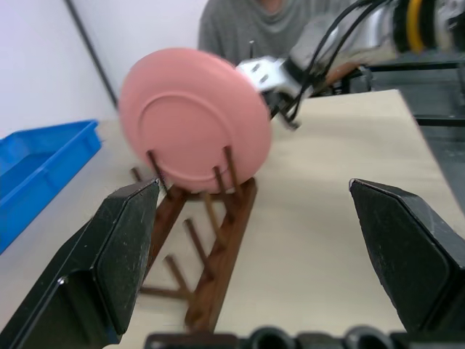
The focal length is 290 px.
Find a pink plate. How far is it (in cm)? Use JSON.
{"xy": [187, 105], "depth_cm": 30.9}
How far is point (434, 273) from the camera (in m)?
0.063
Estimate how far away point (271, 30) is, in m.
0.864
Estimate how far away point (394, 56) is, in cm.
31.6
